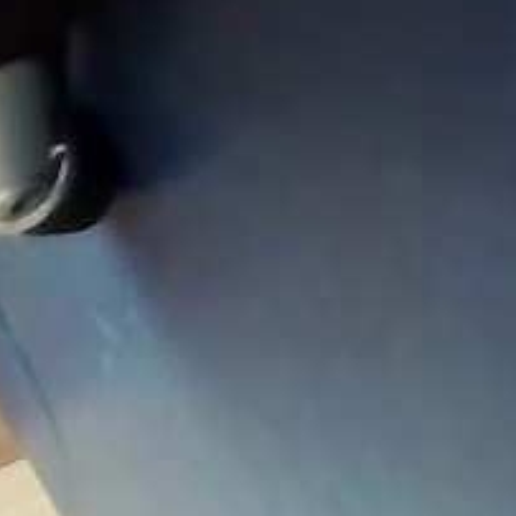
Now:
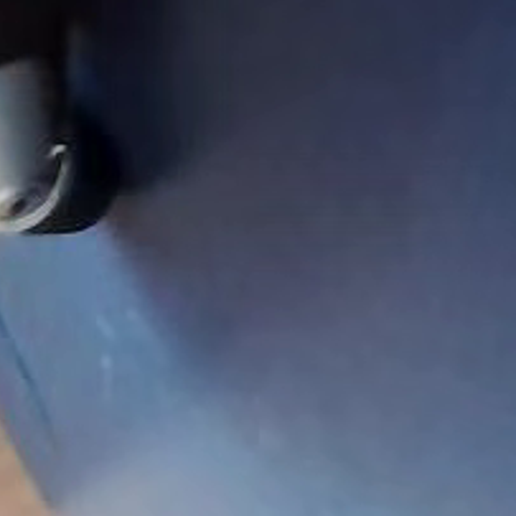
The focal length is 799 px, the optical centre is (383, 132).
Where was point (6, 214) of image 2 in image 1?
on the gripper
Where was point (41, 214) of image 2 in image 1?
on the gripper
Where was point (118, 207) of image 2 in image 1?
on the gripper
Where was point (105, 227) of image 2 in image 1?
on the gripper
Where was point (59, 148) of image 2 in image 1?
on the gripper
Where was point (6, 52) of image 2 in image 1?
on the gripper
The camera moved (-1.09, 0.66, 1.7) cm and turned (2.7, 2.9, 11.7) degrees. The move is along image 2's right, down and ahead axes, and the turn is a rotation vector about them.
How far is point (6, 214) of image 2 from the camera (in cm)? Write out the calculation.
Same point in image 1: it moves with the camera, so can't triangulate
Depth by eye ≈ 9.5 cm
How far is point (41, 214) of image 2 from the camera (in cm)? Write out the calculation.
Same point in image 1: it moves with the camera, so can't triangulate
Depth by eye ≈ 9.8 cm
